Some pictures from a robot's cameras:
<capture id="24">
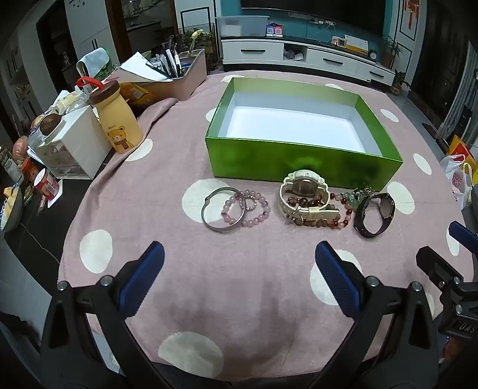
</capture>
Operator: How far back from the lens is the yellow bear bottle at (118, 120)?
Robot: 26.5 centimetres.
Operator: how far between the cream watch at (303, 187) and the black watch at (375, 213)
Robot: 12.7 centimetres.
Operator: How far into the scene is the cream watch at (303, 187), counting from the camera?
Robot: 22.7 centimetres.
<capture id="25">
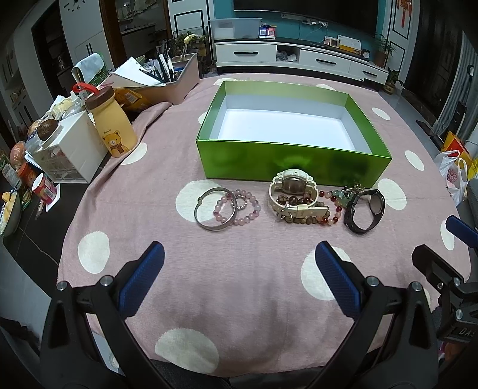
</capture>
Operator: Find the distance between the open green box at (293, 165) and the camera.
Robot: 23.1 centimetres.
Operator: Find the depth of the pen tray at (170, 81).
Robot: 39.6 centimetres.
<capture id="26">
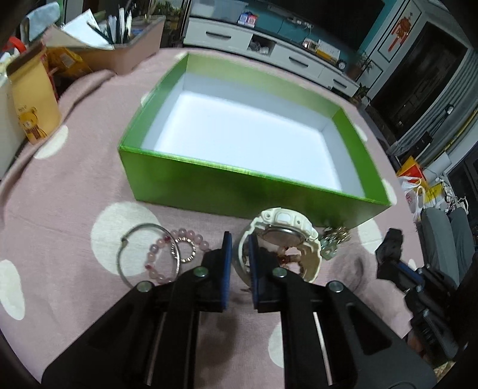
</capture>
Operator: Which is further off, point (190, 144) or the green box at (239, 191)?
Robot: Point (190, 144).
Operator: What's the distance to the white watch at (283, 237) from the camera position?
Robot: 12.6 centimetres.
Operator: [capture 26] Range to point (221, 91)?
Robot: 26.3 centimetres.
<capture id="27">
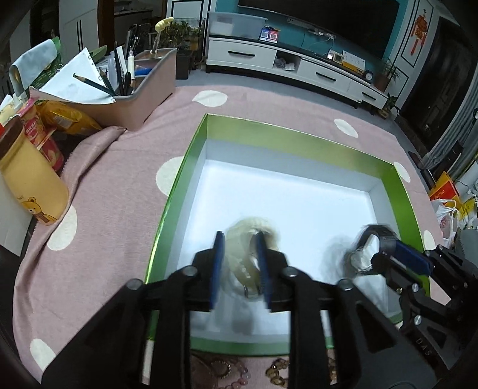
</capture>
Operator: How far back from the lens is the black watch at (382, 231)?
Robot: 12.7 centimetres.
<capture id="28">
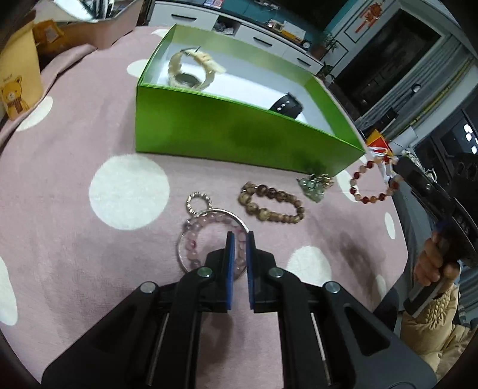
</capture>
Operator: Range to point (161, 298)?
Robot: 6.5 centimetres.
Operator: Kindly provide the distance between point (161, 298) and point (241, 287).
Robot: 8.6 centimetres.
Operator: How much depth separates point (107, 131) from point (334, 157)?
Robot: 6.5 centimetres.
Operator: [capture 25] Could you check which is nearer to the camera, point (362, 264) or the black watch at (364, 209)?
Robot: Point (362, 264).
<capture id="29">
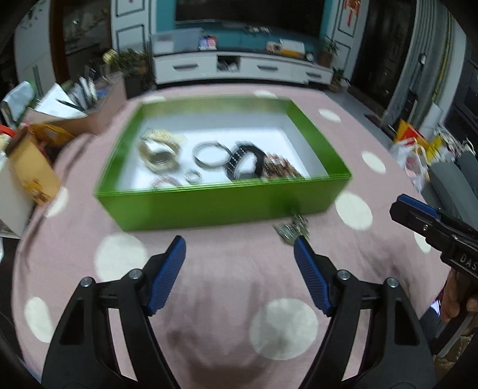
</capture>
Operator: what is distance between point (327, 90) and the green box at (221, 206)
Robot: 266.5 centimetres.
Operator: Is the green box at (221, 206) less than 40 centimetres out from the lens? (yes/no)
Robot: Yes.
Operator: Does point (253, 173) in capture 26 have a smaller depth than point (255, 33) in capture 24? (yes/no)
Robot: Yes.
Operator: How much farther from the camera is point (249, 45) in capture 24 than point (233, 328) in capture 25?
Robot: 120.2 centimetres.
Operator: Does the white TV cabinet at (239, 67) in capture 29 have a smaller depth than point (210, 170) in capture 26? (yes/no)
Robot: No.
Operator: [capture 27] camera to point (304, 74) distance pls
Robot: 141.1 centimetres.
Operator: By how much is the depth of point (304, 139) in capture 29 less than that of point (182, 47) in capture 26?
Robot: 103.3 centimetres.
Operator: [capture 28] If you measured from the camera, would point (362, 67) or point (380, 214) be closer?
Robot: Point (380, 214).
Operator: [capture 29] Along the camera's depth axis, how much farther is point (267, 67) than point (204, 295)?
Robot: 143.0 centimetres.
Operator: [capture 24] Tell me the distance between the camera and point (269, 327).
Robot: 15.0 centimetres.
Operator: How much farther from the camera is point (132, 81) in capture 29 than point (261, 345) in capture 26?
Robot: 108.6 centimetres.
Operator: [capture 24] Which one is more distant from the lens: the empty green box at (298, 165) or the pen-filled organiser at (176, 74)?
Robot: The pen-filled organiser.
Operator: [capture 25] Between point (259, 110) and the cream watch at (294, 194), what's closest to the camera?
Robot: The cream watch at (294, 194).
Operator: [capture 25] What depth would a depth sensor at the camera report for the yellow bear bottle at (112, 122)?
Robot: 26.6 centimetres.
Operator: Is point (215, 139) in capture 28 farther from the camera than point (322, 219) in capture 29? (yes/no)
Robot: No.
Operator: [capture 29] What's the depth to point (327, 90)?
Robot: 207.9 centimetres.
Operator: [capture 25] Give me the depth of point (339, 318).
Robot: 15.0 centimetres.
